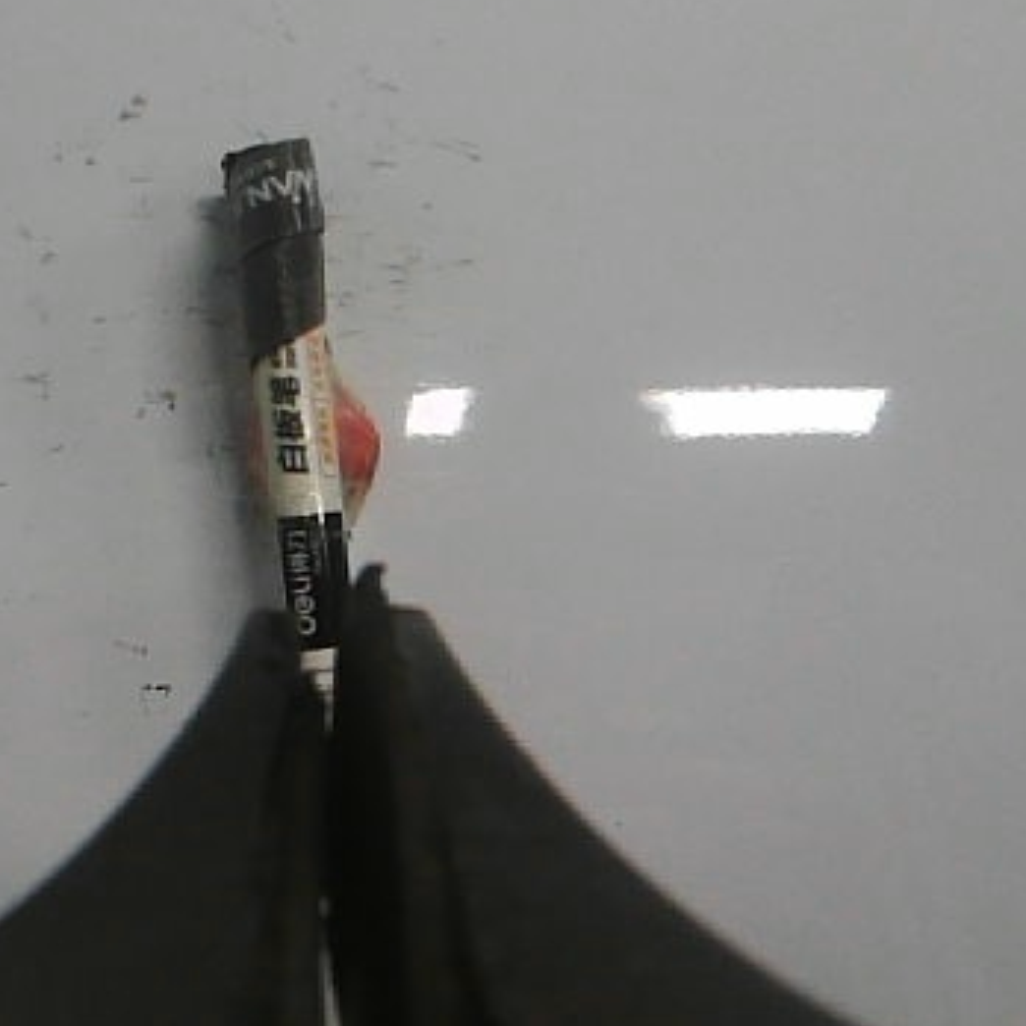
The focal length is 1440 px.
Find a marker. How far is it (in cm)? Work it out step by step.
Pixel: (272, 196)
Opposite edges: (259, 425), (335, 415)
Size in pixels = sqrt((335 - 259)^2 + (425 - 415)^2) = 77 px
Physical size: about 1.4 cm
Distance from the camera = focal length * physical size / size in pixels = 1440 * 1.4 / 77 = 26.2 cm
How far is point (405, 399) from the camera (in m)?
0.338
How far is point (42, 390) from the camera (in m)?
0.333
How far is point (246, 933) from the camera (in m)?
0.072
